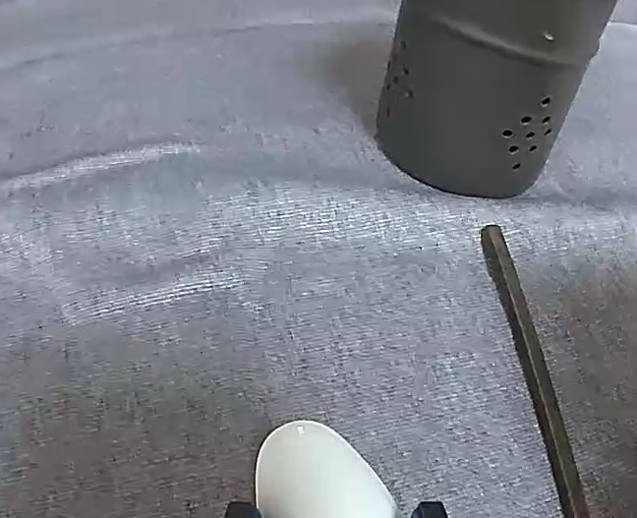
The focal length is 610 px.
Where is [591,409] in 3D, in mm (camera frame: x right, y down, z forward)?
(86, 45, 172)

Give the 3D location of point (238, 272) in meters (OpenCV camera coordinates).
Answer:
(-0.025, 0.004, 0.192)

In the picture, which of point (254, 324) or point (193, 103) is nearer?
point (254, 324)

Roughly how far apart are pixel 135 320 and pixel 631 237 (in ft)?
0.637

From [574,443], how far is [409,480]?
2.15 inches

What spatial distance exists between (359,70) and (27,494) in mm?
233

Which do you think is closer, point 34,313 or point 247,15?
point 34,313

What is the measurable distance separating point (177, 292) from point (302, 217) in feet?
0.171

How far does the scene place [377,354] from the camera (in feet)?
0.583

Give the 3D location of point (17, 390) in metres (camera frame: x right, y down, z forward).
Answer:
(-0.088, 0.035, 0.156)

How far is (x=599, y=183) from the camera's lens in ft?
0.820

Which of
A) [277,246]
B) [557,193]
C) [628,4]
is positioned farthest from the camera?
[628,4]

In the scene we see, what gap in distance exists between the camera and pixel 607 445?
16.5 cm

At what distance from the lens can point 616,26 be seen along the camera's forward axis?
1.276 ft

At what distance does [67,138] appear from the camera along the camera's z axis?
23.1 cm

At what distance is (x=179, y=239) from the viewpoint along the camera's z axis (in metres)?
0.199

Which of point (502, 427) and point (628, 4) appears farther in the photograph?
point (628, 4)

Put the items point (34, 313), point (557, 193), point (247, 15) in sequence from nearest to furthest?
point (34, 313)
point (557, 193)
point (247, 15)

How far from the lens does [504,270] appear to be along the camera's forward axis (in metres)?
0.203

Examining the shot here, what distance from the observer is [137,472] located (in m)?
0.145

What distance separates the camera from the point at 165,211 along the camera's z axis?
20.6 centimetres

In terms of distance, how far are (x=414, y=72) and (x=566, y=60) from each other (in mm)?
55

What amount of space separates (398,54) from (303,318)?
107mm
